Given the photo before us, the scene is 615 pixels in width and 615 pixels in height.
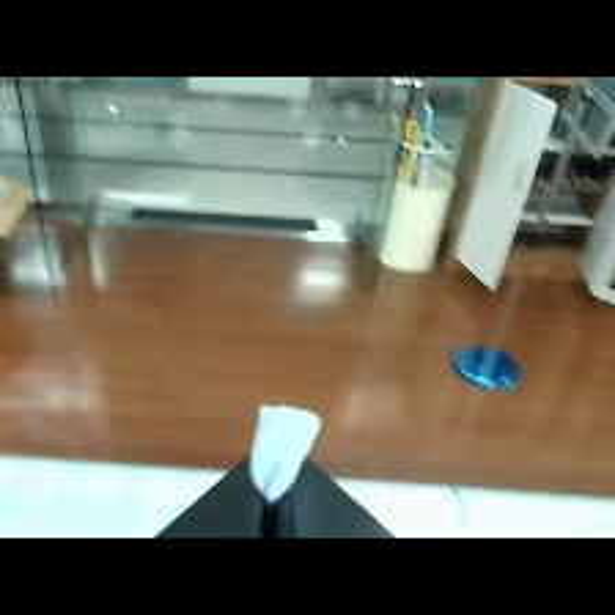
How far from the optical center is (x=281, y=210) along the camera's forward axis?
117.9 cm

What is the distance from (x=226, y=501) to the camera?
0.488 ft

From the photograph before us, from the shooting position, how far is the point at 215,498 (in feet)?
0.494

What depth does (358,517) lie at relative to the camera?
0.466ft

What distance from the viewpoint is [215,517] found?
0.140 m

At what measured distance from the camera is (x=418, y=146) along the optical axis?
981 mm
